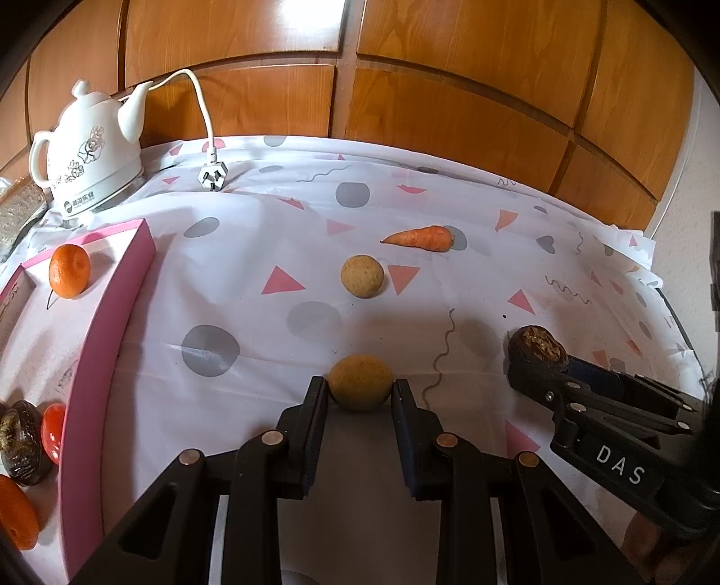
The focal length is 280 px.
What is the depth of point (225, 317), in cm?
13.8
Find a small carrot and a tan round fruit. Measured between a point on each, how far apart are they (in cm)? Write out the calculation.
Small carrot: at (436, 238), depth ~ 21.1 cm
Tan round fruit: at (361, 380), depth ~ 11.1 cm
Difference in the image plane ~ 10.8 cm
Depth difference = 21.1 - 11.1 = 10.0 cm
Total distance = sqrt(difference in the image plane**2 + depth difference**2) = sqrt(10.8**2 + 10.0**2) = 14.7 cm
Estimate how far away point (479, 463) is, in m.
0.06
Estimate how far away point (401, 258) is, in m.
0.21
